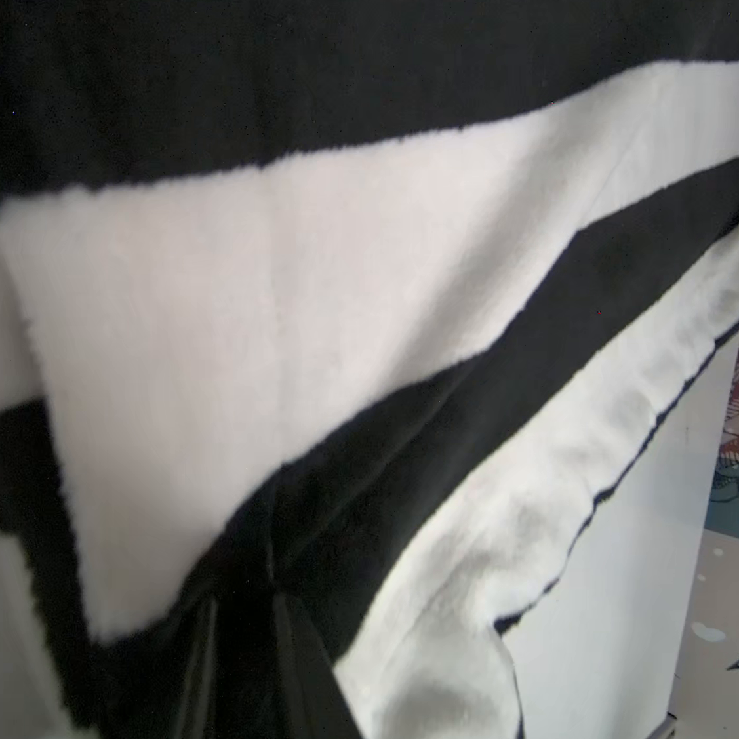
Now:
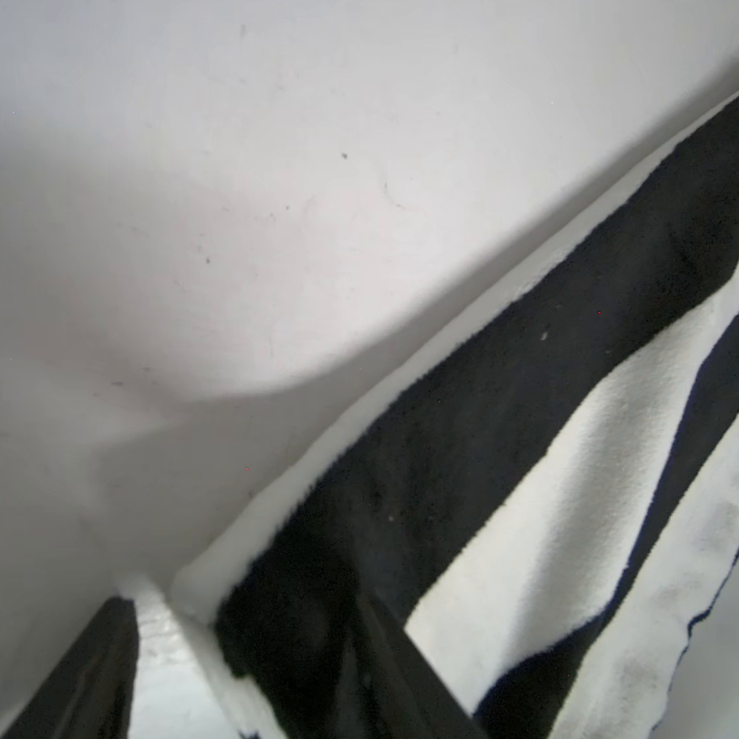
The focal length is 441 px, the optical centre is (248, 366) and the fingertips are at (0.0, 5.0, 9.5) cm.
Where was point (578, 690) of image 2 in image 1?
[466, 497]
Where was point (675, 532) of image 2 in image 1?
[586, 389]
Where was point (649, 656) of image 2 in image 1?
[551, 509]
